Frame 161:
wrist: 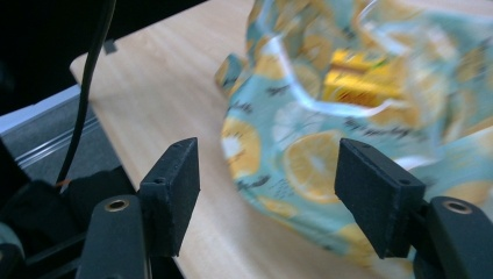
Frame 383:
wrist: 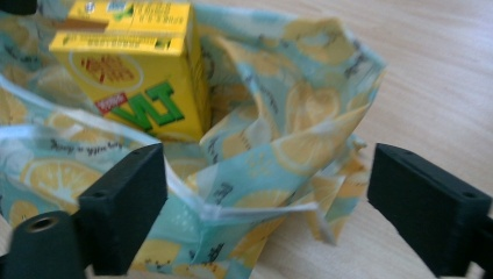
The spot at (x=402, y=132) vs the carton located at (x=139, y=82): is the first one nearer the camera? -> No
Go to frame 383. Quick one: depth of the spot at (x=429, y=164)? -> 7.6 centimetres
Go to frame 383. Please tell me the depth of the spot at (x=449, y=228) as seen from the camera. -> 6.3 centimetres
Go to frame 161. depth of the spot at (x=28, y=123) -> 119.9 centimetres
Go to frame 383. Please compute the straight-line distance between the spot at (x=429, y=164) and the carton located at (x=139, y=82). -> 13.3 centimetres
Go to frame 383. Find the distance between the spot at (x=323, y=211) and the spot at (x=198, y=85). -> 12.2 centimetres
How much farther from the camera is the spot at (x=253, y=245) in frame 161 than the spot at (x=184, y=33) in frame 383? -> 8.2 centimetres
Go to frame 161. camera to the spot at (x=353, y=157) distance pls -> 9.0 centimetres
